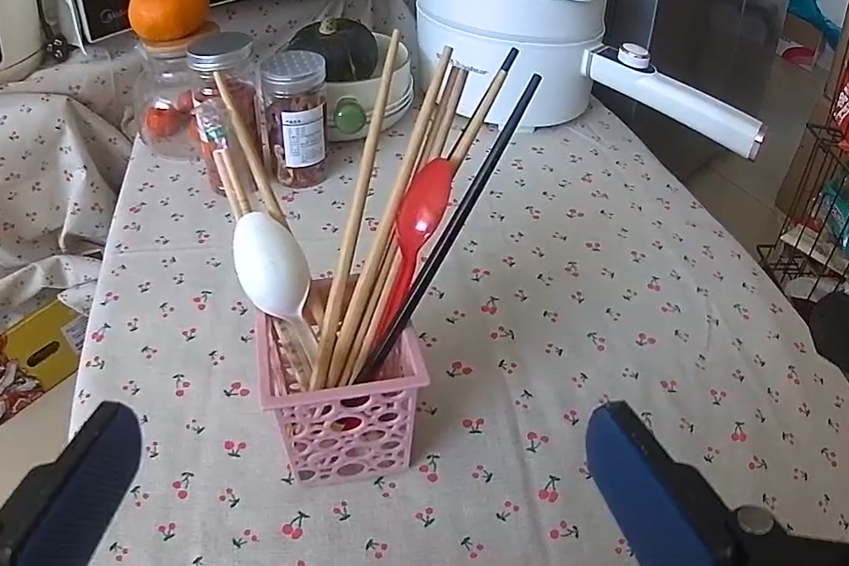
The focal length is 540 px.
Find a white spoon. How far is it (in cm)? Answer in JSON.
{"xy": [270, 264], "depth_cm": 25.7}
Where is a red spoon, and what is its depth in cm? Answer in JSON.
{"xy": [426, 197], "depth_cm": 24.0}
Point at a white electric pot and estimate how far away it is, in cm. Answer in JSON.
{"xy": [538, 7], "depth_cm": 46.5}
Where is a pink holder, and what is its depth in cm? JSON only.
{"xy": [348, 431], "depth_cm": 26.0}
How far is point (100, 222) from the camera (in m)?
0.644
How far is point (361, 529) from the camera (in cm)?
27.6
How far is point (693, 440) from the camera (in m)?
0.298
